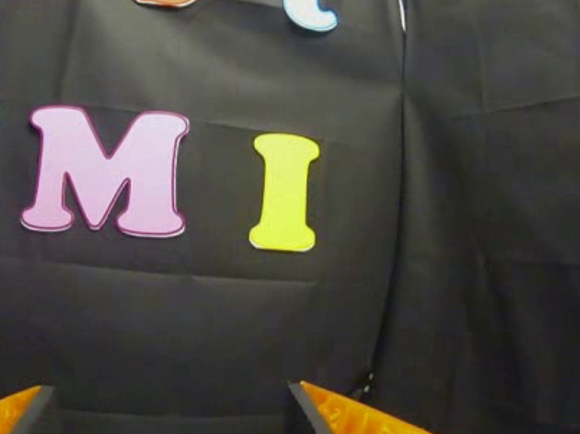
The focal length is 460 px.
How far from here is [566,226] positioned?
86.8cm

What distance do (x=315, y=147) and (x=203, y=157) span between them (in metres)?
0.294

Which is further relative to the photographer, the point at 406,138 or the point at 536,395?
the point at 406,138

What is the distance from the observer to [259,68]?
1132 mm

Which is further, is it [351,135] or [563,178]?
[351,135]

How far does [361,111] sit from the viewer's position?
4.039 ft

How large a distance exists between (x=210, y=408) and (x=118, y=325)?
34.3cm

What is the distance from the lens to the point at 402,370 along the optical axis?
3.822 feet

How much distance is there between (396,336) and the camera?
47.32 inches

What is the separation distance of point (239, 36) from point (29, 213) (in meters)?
0.732

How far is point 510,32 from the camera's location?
3.309ft

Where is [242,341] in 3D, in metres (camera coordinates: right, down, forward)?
(-0.103, 0.346, 1.084)

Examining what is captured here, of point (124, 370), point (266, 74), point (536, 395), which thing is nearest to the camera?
point (536, 395)

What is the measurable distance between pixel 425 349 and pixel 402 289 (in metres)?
0.199

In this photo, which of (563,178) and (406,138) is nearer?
(563,178)

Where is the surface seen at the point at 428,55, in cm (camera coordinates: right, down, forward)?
(42.3, -51.6, 122.5)

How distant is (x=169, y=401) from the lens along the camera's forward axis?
3.337 feet

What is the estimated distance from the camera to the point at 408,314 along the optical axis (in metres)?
1.186

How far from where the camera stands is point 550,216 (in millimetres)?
905

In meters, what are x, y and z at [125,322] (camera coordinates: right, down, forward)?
(-0.362, 0.282, 0.984)

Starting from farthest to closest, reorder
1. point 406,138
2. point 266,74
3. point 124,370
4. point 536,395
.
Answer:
point 406,138 > point 266,74 > point 124,370 > point 536,395

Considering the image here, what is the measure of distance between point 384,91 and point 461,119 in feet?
0.841

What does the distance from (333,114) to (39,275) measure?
862mm
